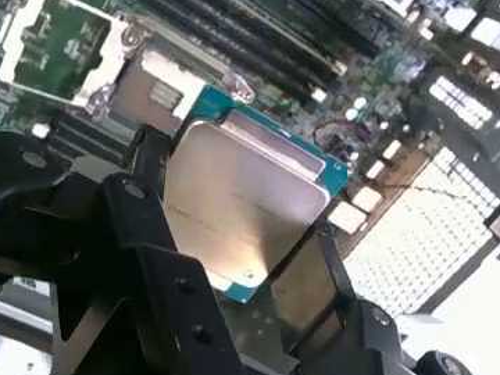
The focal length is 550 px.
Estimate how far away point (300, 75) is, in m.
0.36
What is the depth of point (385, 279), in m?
0.34
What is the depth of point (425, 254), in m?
0.32
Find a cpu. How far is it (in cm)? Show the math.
Position in the image: (239, 193)
Edges: (170, 156), (299, 239)
Apparent span = sqrt((299 - 170)^2 + (239 - 156)^2) = 153 px
Physical span: about 4.0 cm
Depth = focal length * physical span / apparent span = 550 * 4.0 / 153 = 14.4 cm
